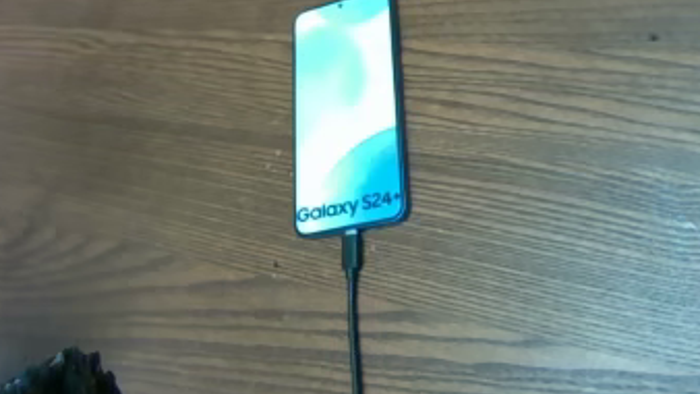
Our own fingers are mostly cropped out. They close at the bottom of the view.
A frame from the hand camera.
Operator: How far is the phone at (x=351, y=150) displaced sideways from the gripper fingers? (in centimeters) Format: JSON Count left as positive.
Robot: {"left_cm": 6.1}
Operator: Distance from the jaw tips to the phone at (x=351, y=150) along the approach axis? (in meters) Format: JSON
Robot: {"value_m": 0.302}
